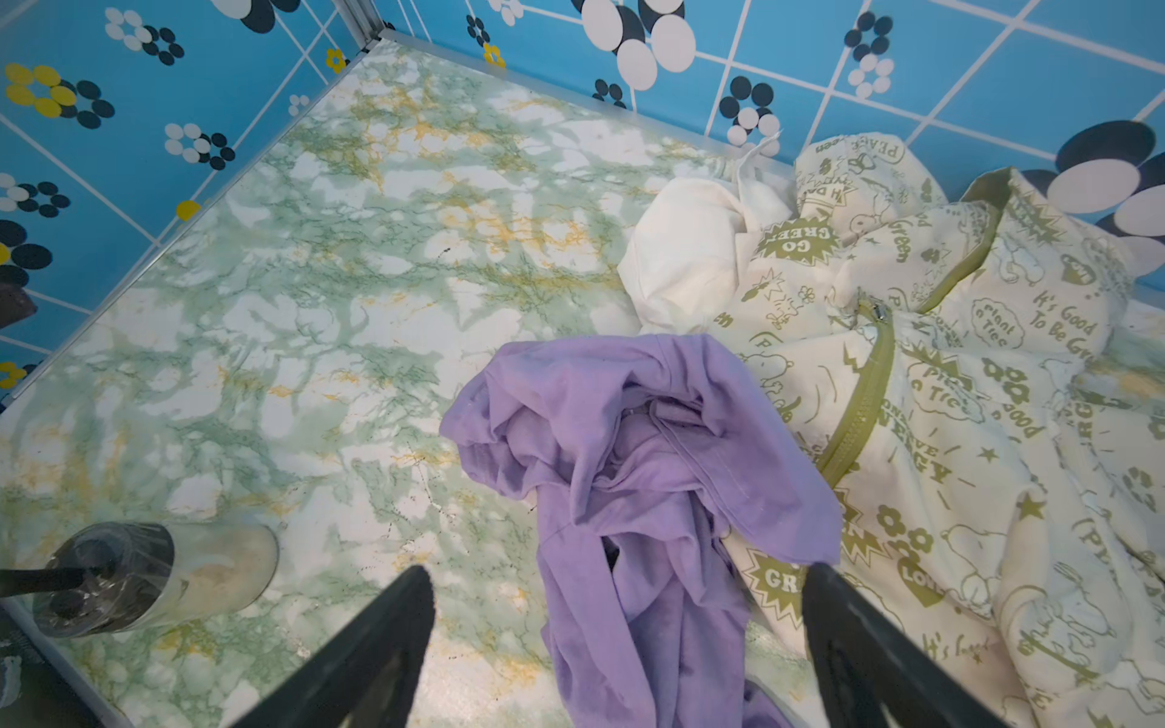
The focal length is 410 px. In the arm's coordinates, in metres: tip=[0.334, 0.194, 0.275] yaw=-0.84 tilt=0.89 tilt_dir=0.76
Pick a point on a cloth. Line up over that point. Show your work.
Cloth: pixel (641, 431)
Where the gripper would land: (623, 562)
Error right in the picture ~ 0.015 m
Error up in the picture ~ 0.079 m
Picture right, in the arm's axes = (cos(yaw), sin(yaw)) = (cos(-0.84), sin(-0.84)) = (0.667, -0.745)
Picture up, in the arm's axes = (-sin(yaw), cos(yaw)) = (0.745, 0.667)
Move = error right * picture right + error up * picture up = 0.015 * (0.667, -0.745) + 0.079 * (0.745, 0.667) = (0.069, 0.042) m
New position = tip + move = (0.334, 0.194) + (0.069, 0.042) = (0.403, 0.236) m
Length of the move = sqrt(0.069**2 + 0.042**2) = 0.081 m
Lined up to begin with (within 0.02 m)? 0.081 >= 0.02, so no
